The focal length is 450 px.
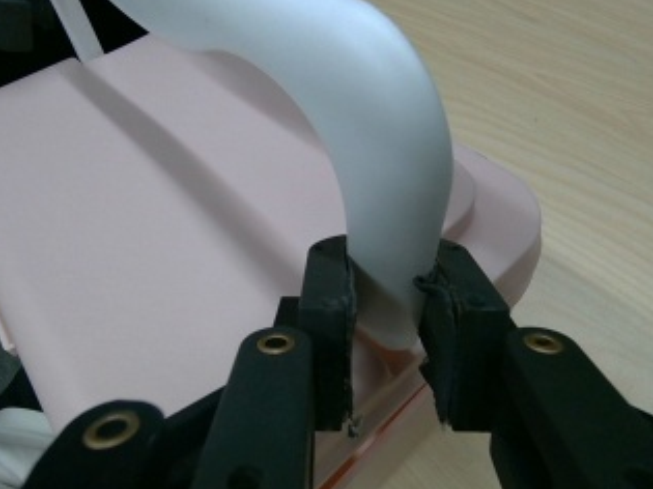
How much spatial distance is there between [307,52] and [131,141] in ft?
0.425

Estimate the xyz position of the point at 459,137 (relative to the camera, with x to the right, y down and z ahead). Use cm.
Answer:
(10.5, -8.4, 35.1)

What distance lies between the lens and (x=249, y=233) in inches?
5.35

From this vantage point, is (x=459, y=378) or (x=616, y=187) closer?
(x=459, y=378)

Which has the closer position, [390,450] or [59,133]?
[59,133]

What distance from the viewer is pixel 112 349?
107mm

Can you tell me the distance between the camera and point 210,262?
0.419 feet

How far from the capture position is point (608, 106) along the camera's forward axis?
13.12 inches

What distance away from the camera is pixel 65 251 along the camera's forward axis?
141 millimetres

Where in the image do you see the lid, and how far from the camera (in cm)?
(146, 222), 14.5 cm

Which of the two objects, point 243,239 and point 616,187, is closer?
point 243,239

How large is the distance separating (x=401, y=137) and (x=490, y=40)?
388 millimetres

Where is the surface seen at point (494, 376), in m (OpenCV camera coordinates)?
(0.028, 0.022, 0.075)

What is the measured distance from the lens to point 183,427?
62mm

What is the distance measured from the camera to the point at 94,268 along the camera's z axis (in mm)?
132

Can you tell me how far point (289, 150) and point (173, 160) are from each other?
1.69 inches

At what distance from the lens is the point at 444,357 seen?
7.9cm
